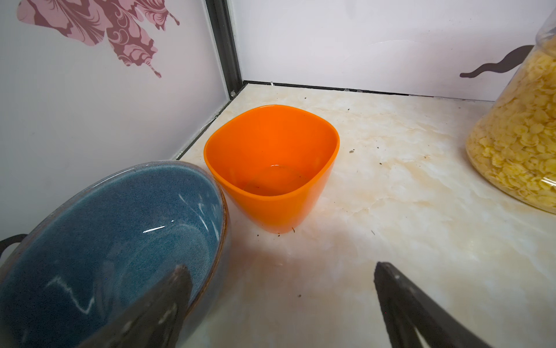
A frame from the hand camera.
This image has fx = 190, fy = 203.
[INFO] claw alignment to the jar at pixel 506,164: right by 23.0 centimeters; up by 0.2 centimeters
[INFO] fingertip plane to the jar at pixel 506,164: 11.3 centimeters
